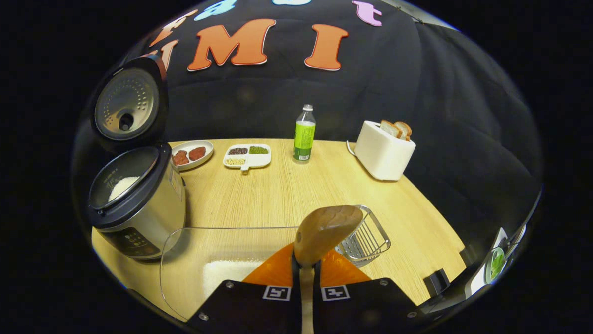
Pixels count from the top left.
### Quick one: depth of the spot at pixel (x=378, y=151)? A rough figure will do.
45 cm.

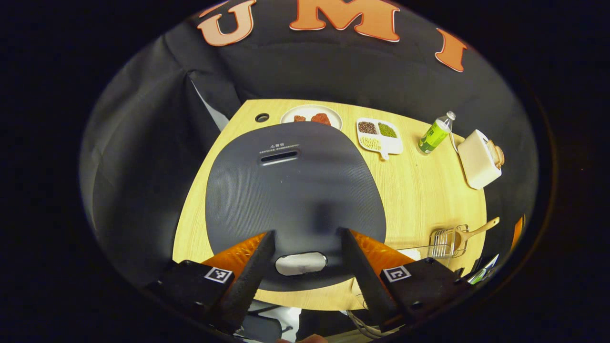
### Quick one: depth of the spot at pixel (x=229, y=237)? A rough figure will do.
14 cm.

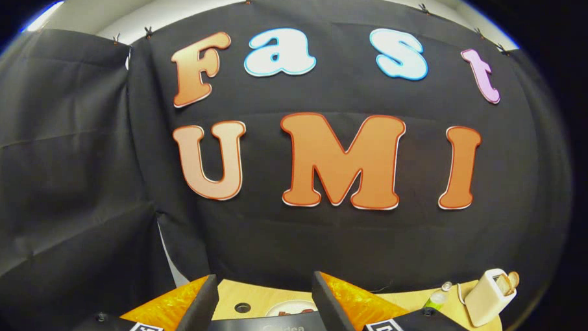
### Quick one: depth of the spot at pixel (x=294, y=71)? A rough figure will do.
60 cm.

